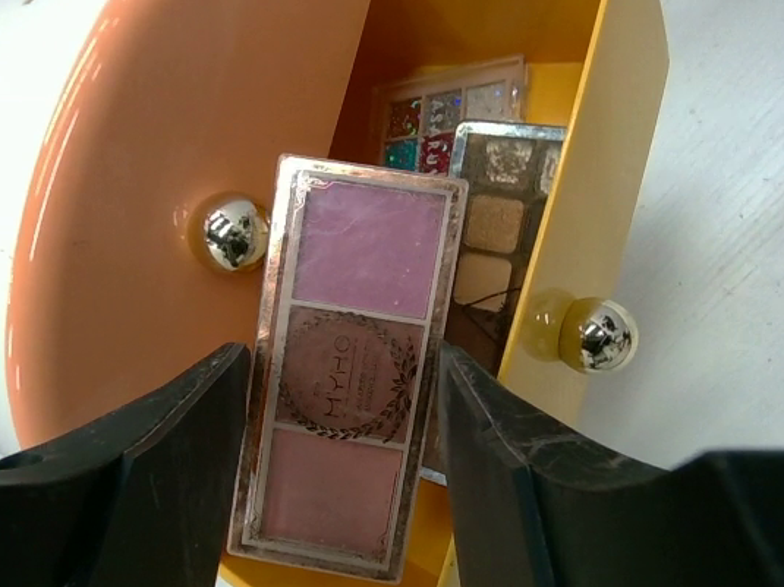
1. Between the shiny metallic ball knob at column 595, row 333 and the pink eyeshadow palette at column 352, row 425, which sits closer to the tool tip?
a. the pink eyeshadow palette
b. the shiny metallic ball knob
a
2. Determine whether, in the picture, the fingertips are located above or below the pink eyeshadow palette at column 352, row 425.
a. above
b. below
a
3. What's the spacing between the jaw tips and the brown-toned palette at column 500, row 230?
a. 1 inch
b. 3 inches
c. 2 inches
b
